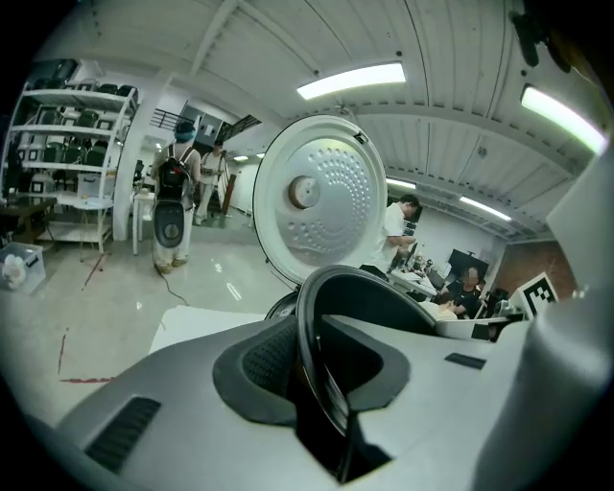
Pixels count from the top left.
How far from the camera would you say the point at (x=343, y=175) is? Report lengths in cm. Reply in plain English. -> Roughly 21 centimeters from the viewpoint.
Measure the point at (x=252, y=295) to the point at (x=373, y=140), straight line. Report lengths in cm. Reply in plain English. -> Roughly 336 centimeters in a straight line.
From the viewpoint of this shot, is the point at (x=275, y=128) under 500 centimeters away? -> yes
Give me the range from the camera to the point at (x=271, y=301). Report lengths in cm. Reply in plain English. -> It's roughly 161 centimeters from the lens.
From the camera, how far is the point at (x=252, y=295)? Report lengths in cm. Reply in plain English. -> Somewhere near 159 centimeters.
